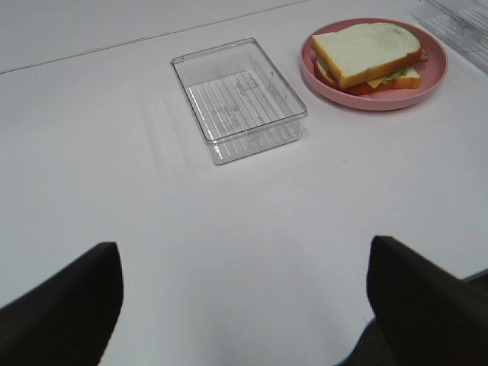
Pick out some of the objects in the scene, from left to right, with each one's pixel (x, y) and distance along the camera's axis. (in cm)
- clear plastic basket: [242, 105]; 55.0 cm
- sandwich: [365, 58]; 52.4 cm
- pink plate: [432, 72]; 54.8 cm

